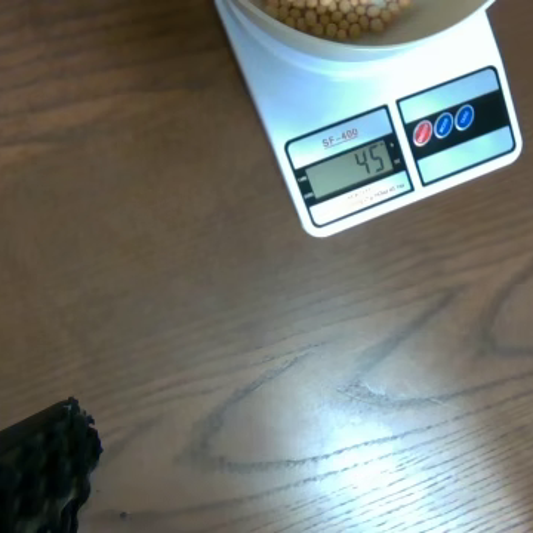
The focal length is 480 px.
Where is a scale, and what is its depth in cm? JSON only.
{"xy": [391, 126], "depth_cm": 29.2}
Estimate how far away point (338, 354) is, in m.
0.319
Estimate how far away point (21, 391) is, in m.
0.297
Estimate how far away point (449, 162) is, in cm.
30.1
